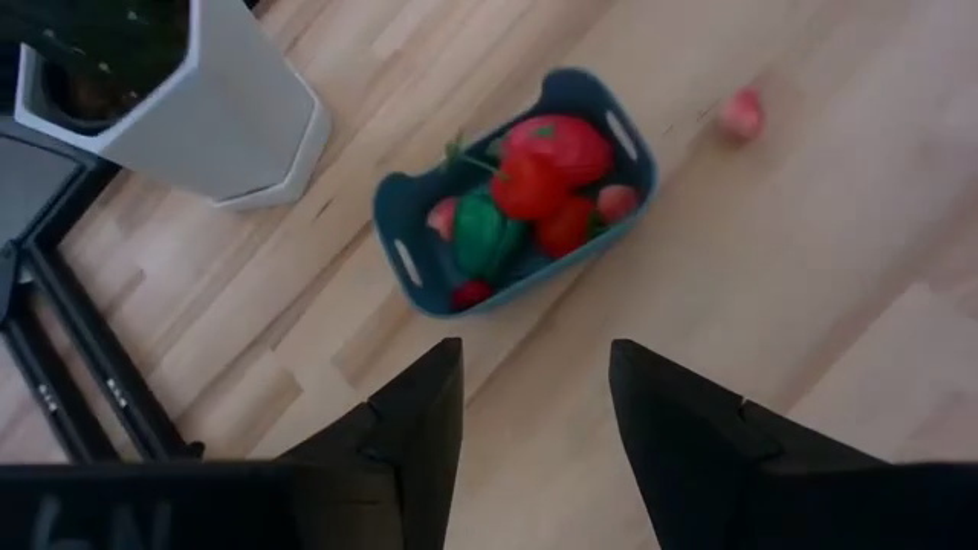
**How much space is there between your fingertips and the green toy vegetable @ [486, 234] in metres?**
approx. 0.191 m

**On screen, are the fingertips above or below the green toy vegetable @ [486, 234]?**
below

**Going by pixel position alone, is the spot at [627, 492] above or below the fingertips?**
below

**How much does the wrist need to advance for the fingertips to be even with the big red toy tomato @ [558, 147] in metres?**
approx. 0.198 m

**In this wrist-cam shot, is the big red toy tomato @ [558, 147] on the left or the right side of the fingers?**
right

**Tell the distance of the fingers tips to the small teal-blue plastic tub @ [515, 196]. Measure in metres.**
approx. 0.176 m

